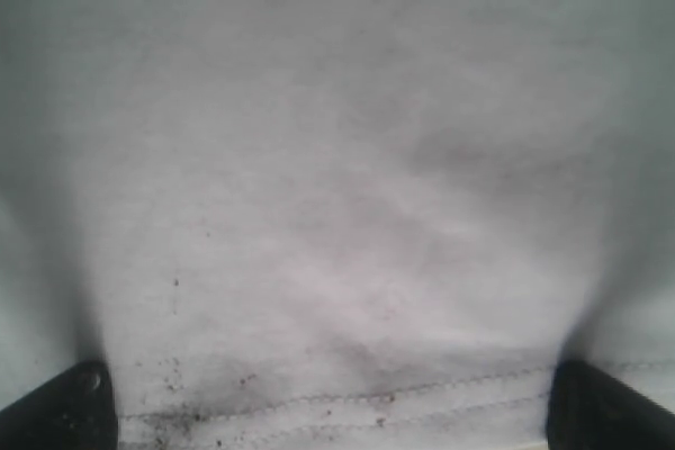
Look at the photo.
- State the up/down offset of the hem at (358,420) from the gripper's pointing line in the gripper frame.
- 0.6cm down
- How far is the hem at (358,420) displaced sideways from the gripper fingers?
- 0.5cm right
